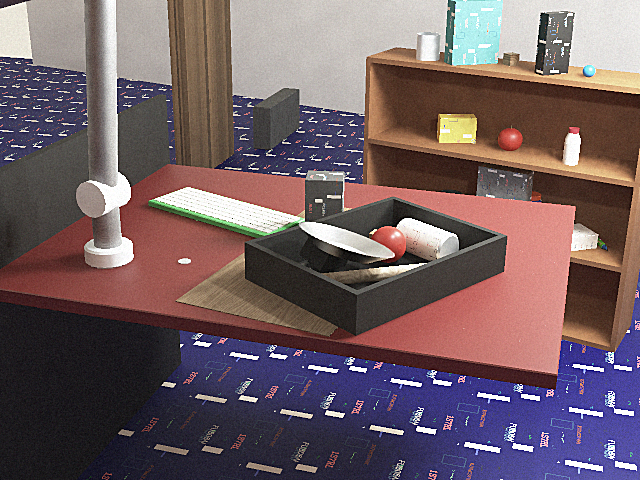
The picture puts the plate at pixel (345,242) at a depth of 1.67 m.
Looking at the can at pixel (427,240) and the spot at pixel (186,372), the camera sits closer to the can at pixel (427,240).
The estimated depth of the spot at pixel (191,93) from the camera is 3.99 m.
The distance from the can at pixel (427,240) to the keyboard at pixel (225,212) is 0.49 m.
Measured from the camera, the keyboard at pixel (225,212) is 1.95 m away.
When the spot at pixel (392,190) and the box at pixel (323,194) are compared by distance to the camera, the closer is the box at pixel (323,194).
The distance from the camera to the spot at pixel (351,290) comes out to 1.45 m.
